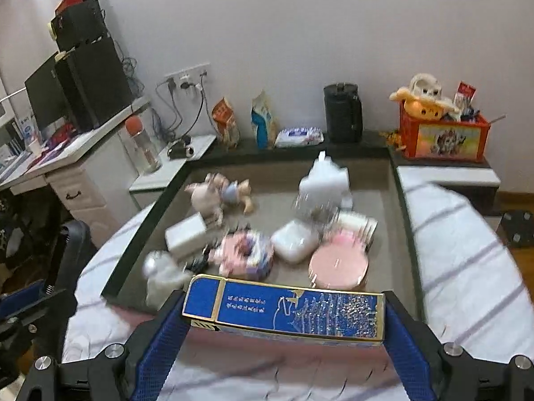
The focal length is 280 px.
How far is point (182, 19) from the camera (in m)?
0.867
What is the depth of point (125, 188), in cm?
104.7
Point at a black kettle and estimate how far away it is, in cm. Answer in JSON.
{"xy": [344, 117], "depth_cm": 93.2}
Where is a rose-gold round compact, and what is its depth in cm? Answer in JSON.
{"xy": [339, 264], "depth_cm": 20.2}
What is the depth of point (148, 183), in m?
1.050
